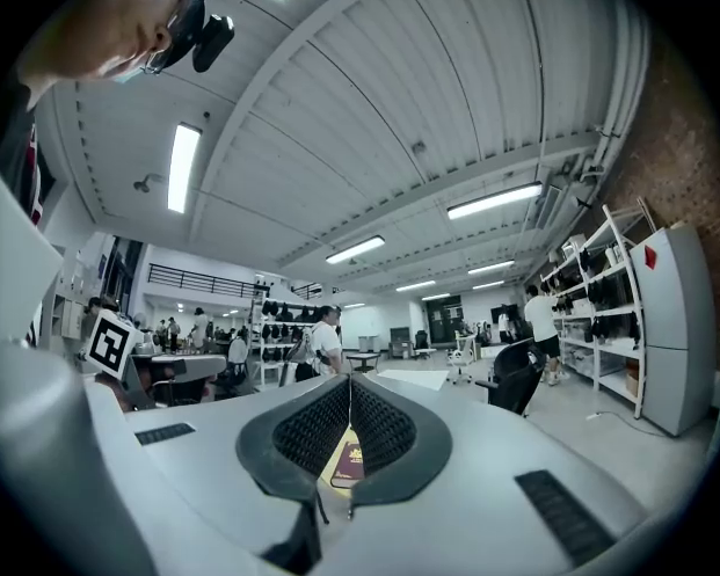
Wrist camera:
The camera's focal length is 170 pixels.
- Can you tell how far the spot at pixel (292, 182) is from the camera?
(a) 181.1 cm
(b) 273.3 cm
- (a) 181.1 cm
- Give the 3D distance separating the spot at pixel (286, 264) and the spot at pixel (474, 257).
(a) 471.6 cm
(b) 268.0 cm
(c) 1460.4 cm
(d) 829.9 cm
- (a) 471.6 cm
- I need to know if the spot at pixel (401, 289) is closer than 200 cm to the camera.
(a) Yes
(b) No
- (b) No
